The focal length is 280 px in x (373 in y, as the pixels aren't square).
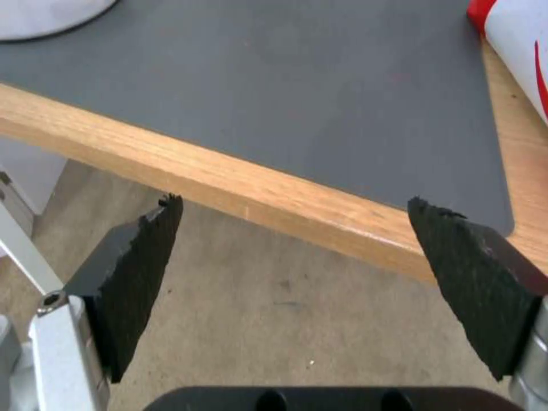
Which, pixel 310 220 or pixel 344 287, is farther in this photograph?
pixel 344 287

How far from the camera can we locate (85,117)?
0.29 metres

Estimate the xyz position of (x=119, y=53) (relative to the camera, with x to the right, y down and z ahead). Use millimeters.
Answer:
(-195, -145, 348)

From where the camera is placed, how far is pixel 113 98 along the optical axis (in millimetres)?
304

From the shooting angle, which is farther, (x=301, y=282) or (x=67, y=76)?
(x=301, y=282)

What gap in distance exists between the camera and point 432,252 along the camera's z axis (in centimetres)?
11.0

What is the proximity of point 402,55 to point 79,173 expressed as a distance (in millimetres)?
1400

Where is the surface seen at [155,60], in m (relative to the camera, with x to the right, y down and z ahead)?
(-0.145, -0.135, 0.339)

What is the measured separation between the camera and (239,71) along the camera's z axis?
1.059ft

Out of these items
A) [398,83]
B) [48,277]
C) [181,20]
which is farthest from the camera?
[48,277]

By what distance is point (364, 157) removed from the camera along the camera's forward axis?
253 millimetres

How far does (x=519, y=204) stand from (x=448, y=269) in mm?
184

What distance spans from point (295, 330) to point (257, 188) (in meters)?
0.78

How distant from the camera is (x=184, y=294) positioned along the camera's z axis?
1.02 metres

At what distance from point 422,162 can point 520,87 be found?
0.16 meters

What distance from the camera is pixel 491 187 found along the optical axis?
23.3cm

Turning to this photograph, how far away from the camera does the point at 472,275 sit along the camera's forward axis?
3.60 inches

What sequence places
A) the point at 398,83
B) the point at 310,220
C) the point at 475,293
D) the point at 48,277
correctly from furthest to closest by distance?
the point at 48,277 > the point at 398,83 > the point at 310,220 > the point at 475,293

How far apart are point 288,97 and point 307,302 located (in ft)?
2.55

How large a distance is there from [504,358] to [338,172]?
0.17m

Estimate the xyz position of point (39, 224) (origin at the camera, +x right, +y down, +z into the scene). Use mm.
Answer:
(-954, 53, 1125)

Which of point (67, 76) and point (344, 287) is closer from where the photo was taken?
point (67, 76)

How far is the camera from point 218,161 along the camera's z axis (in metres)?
0.26
